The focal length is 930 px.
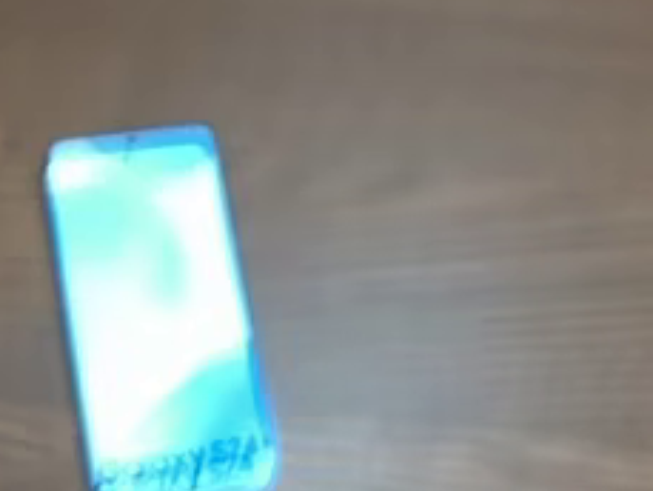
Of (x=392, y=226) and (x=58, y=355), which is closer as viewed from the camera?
(x=58, y=355)

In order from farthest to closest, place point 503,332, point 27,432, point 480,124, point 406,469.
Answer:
point 480,124
point 503,332
point 406,469
point 27,432

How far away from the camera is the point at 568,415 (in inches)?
16.26

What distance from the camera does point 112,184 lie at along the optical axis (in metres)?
0.396

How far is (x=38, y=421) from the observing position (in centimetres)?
36.7

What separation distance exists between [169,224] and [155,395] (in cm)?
7.3

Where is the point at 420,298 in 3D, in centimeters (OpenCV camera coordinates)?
(4.2, 2.4, 41.8)

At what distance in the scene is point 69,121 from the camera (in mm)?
412

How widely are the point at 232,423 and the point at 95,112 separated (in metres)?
0.153

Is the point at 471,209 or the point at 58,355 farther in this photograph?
the point at 471,209

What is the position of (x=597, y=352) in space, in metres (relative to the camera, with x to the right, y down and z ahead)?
(0.124, 0.049, 0.426)

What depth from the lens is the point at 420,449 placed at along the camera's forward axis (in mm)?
394

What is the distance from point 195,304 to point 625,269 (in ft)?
0.672

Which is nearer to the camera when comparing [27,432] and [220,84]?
[27,432]

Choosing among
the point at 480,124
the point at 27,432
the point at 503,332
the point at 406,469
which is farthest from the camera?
the point at 480,124

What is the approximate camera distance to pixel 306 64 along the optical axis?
44.6 centimetres

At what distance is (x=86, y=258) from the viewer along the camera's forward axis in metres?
0.385

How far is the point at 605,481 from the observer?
16.01 inches

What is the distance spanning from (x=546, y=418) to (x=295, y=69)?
0.197 meters

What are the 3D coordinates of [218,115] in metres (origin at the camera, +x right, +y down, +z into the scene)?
(-0.050, -0.059, 0.428)

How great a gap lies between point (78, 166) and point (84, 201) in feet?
0.051

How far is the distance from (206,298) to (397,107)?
13.5 cm

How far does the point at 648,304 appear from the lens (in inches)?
17.30
